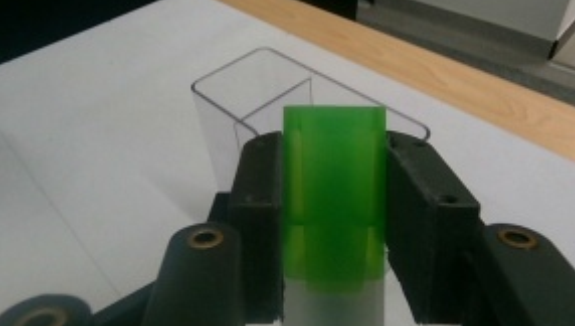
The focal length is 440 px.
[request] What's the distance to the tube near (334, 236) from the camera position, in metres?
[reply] 0.093 metres
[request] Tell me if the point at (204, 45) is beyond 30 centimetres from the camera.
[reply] yes
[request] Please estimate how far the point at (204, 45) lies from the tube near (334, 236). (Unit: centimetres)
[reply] 43.3 centimetres
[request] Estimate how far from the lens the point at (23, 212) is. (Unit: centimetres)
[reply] 32.9 centimetres
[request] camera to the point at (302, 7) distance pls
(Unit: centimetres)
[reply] 58.3 centimetres
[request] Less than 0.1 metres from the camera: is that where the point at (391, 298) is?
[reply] no
